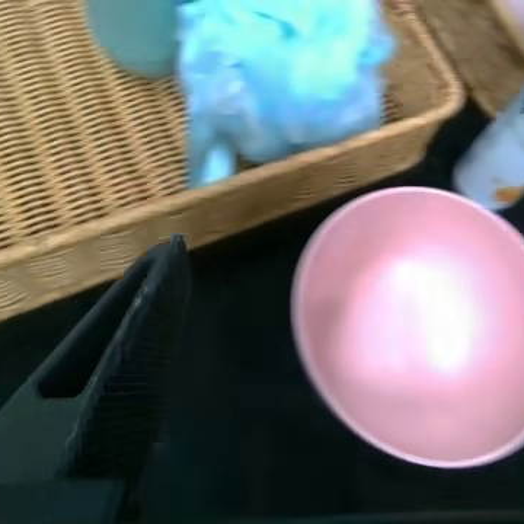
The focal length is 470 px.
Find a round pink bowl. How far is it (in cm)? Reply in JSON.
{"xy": [431, 344], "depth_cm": 30.1}
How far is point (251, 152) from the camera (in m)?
0.27
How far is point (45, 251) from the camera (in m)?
0.22
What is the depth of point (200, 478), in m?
0.25
